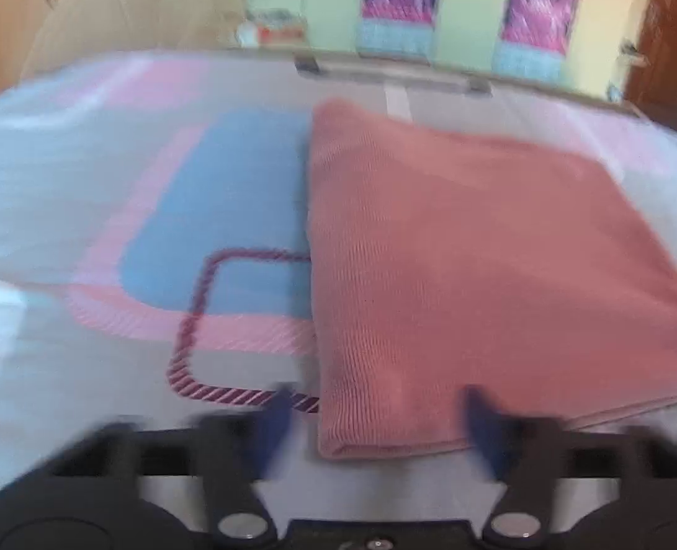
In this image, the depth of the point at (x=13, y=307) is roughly 9.2 inches.
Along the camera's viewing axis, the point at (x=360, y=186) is 11.2 inches out.
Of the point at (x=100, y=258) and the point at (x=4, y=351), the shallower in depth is the point at (x=4, y=351).
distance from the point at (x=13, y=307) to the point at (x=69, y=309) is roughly 1.8 inches
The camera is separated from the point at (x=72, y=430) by 7.2 inches.
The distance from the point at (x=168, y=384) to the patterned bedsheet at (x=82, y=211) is 6.9 inches.
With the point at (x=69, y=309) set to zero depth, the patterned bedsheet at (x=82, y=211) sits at 2.6 inches.
